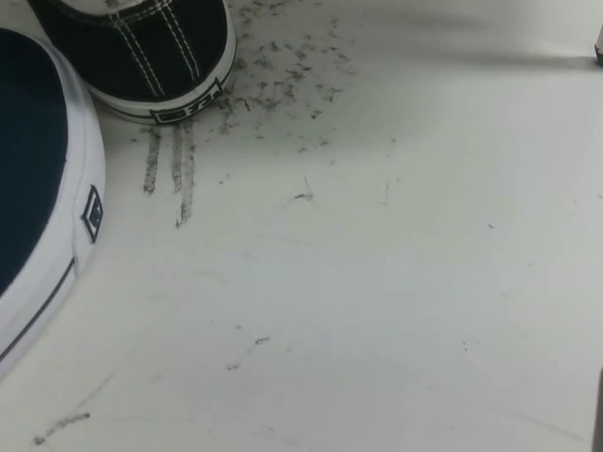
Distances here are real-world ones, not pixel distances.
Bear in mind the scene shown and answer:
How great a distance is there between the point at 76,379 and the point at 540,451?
0.14 meters

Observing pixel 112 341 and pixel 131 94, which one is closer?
pixel 112 341

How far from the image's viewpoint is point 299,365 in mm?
248

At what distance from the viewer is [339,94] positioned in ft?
1.15

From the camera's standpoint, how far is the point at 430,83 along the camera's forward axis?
14.18 inches

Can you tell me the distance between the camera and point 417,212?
0.980ft

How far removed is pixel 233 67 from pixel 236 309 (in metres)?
0.14

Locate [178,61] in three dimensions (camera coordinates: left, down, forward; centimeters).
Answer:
(4.5, -6.1, 29.2)

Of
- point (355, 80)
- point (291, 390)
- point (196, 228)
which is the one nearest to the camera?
point (291, 390)

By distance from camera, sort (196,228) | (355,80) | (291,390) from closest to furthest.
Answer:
(291,390)
(196,228)
(355,80)

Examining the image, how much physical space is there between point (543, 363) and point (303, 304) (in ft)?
0.28

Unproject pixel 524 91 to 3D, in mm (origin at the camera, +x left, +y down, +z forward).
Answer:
(-106, -64, 357)

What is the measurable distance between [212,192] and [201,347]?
0.242 feet

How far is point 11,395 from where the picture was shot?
9.45 inches

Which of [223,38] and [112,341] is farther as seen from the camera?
[223,38]

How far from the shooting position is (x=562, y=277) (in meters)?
0.28

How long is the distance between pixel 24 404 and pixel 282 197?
0.12 m

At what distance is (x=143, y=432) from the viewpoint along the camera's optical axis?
0.23m

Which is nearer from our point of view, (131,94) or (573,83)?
(131,94)

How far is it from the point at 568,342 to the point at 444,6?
222 mm

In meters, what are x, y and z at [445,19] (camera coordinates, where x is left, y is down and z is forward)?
(-0.076, -0.109, 0.401)

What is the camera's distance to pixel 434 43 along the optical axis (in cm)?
38.5

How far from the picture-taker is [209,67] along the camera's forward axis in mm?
308
